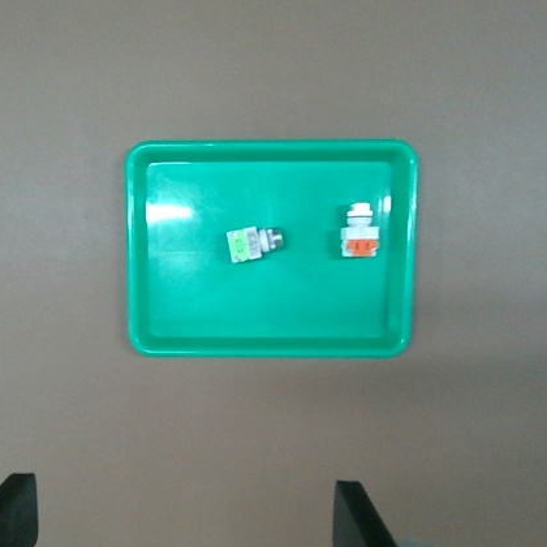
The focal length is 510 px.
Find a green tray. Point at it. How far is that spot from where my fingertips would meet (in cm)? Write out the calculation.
Where the fingertips would meet: at (186, 509), depth ≈ 16.4 cm
Green tray: at (189, 314), depth ≈ 63.1 cm
Forward = object depth - fingertip depth = 63.1 - 16.4 = 46.7 cm
Right of the fingertips ≈ -2.5 cm
Down from the fingertips ≈ -6.7 cm
Distance = sqrt(forward^2 + right^2 + down^2) = sqrt(46.7^2 + (-2.5)^2 + (-6.7)^2) = 47.2 cm
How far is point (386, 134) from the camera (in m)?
0.596
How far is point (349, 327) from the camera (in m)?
0.626
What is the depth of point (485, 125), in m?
0.591
